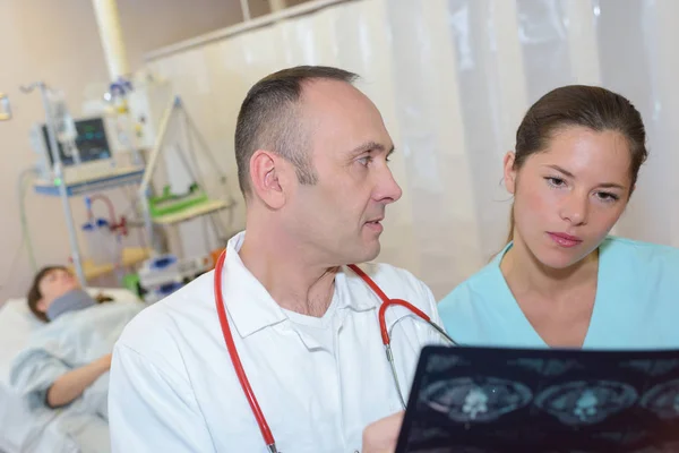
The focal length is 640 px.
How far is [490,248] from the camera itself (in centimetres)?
242

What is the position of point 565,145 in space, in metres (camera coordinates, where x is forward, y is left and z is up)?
(1.23, -0.43, 0.16)

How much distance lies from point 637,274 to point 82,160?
2813 mm

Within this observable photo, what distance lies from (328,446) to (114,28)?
2732 mm

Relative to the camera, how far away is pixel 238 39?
3.20 meters

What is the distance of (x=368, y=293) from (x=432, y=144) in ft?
4.48

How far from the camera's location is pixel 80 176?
3244 mm

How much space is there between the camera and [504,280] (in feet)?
4.55

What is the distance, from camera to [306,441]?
104cm

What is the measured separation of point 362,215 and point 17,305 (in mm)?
2261

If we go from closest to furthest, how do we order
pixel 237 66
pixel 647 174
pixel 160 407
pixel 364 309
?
pixel 160 407 < pixel 364 309 < pixel 647 174 < pixel 237 66

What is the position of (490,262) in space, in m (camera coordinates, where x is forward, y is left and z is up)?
(1.50, -0.35, -0.08)

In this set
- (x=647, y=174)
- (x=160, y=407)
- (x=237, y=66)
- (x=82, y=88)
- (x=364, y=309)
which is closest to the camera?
(x=160, y=407)

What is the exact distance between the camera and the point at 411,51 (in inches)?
96.2

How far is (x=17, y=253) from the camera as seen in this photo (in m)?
3.76

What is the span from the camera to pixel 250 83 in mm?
3238

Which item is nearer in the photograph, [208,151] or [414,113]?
[414,113]

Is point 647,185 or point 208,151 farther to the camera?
point 208,151

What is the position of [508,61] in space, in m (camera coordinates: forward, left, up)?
(2.15, -0.57, 0.55)

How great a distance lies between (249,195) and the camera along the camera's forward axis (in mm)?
1167

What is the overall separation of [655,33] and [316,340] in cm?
140

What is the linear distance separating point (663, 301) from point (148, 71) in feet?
10.2

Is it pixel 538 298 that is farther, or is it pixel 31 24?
pixel 31 24
